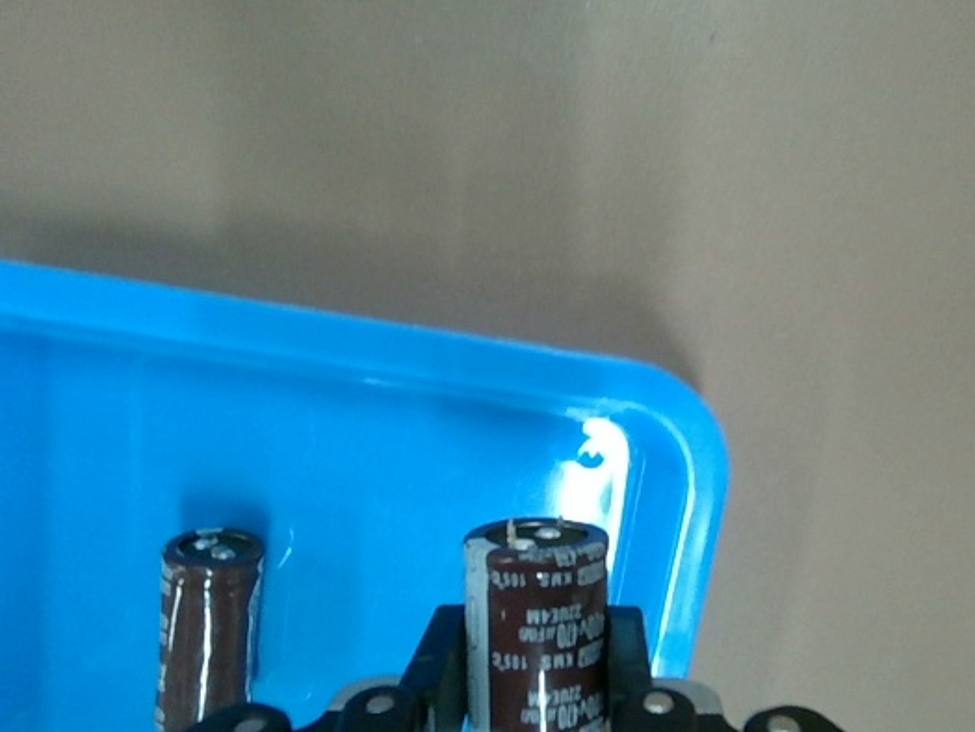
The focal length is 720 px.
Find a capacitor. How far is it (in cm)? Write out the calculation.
Pixel: (539, 651)
Edges: (467, 650), (606, 650)
Size in pixels = 606 - 467 = 139 px
Actual size ≈ 2.7 cm
Distance from the camera = focal length × actual size / size in pixels = 720 × 2.7 / 139 = 14.0 cm
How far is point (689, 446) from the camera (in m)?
0.215
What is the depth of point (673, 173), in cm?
23.0
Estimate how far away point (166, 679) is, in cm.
22.3
